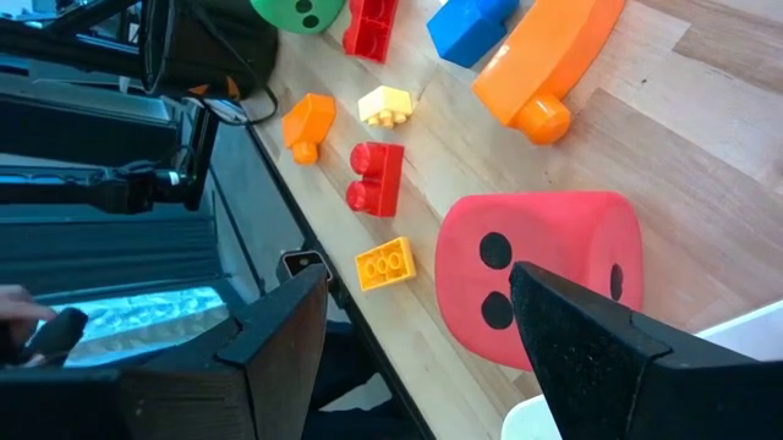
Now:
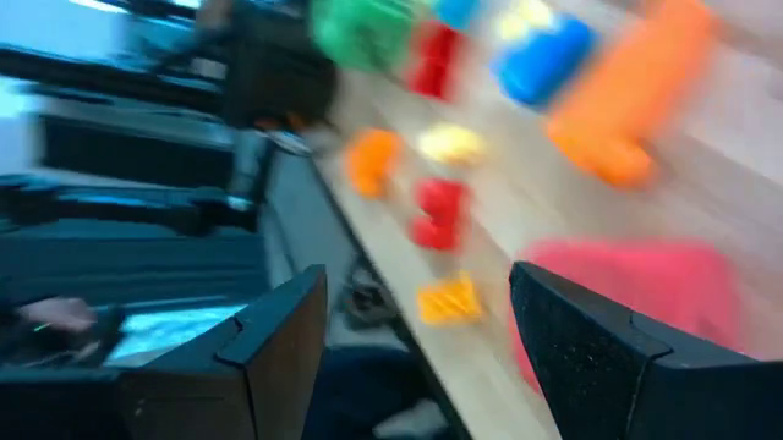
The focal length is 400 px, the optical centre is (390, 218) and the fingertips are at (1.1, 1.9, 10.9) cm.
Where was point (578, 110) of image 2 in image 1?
[506, 69]
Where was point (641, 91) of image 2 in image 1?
[561, 45]
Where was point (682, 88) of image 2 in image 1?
[599, 43]
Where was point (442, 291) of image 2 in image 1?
[379, 256]
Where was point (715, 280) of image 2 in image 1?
[620, 223]
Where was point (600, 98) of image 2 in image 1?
[523, 53]
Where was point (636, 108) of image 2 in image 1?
[556, 62]
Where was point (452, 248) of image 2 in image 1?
[387, 211]
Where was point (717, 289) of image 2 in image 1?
[623, 231]
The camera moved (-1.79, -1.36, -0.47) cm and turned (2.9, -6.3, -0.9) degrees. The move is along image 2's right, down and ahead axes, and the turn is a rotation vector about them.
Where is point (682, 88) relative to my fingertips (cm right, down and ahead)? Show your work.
In image 1: (599, 43)
Lens distortion: small
Without the rotation = (599, 43) rotated by (-2.9, 6.3, 0.9) degrees = (656, 60)
Parallax in y = 60 - 88 = -28 px
Pixels from centre = 60 - 218 = -158 px
Depth = (focal length * move down - pixels from centre * move ahead) / parallax = (400 * (-1.36) - (-158) * (-0.47)) / (-28) = (-544 - 74.26) / (-28) = -618.26 / (-28) = 22.1 cm
Right of the camera: about 16.3 cm
Down from the camera: about -7.3 cm
From the fingertips = (right, down, depth) - fingertips = (16.3, -7.3, 22.1) - (1.1, 1.9, 10.9) = (15.2, -9.2, 11.2) cm
Between the fingers? no
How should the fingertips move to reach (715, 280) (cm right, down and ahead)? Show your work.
In image 1: (620, 223)
Lens distortion: small
Without the rotation = (620, 223) rotated by (-2.9, 6.3, 0.9) degrees = (683, 249)
Parallax in x = 683 - 715 = -32 px
Pixels from centre = 683 - 390 = 293 px
Depth = (focal length * move right - pixels from centre * move ahead) / parallax = (400 * (-1.79) - 293 * (-0.47)) / (-32) = (-716 - (-137.71)) / (-32) = -578.29 / (-32) = 18.1 cm
Right of the camera: about 14.9 cm
Down from the camera: about 2.8 cm
From the fingertips = (right, down, depth) - fingertips = (14.9, 2.8, 18.1) - (1.1, 1.9, 10.9) = (13.8, 0.9, 7.2) cm
Between the fingers? no
